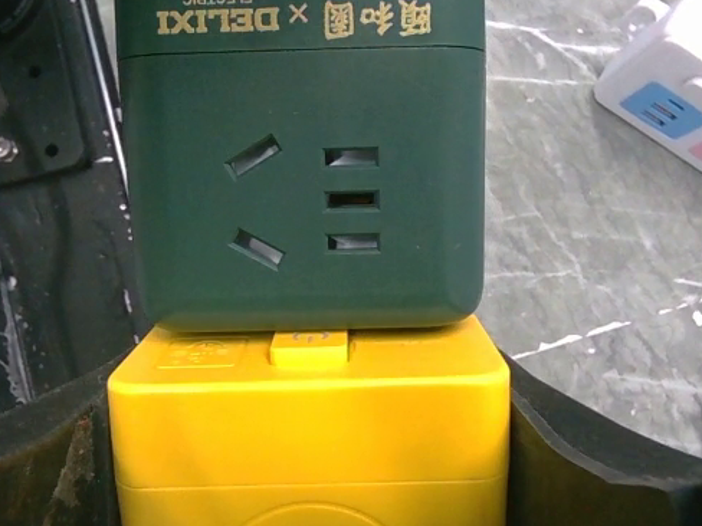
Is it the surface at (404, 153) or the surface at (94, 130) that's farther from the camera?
The surface at (94, 130)
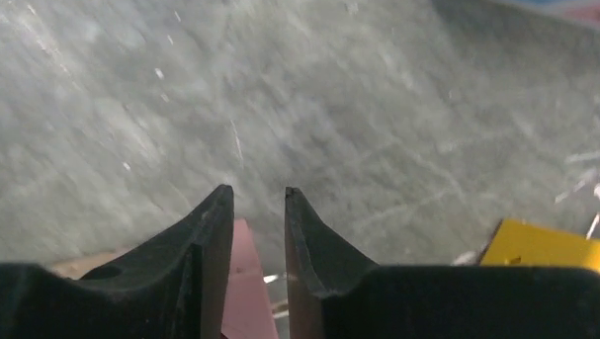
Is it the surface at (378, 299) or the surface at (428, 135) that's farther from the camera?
The surface at (428, 135)
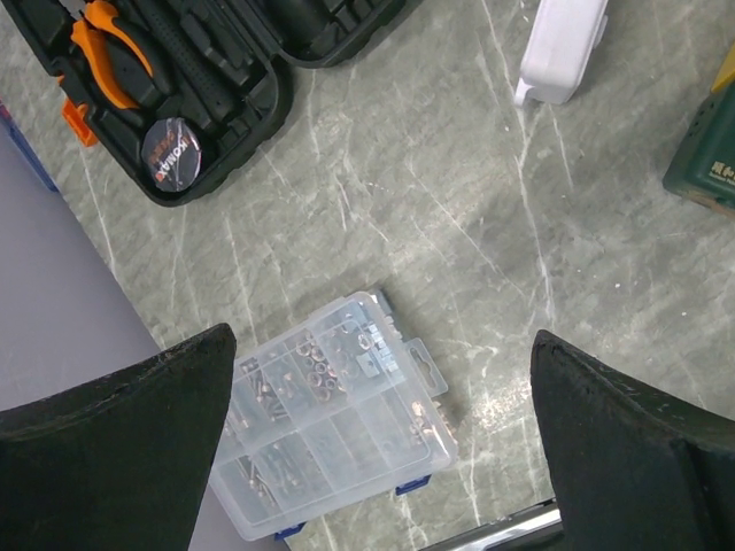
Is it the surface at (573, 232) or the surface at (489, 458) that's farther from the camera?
The surface at (489, 458)
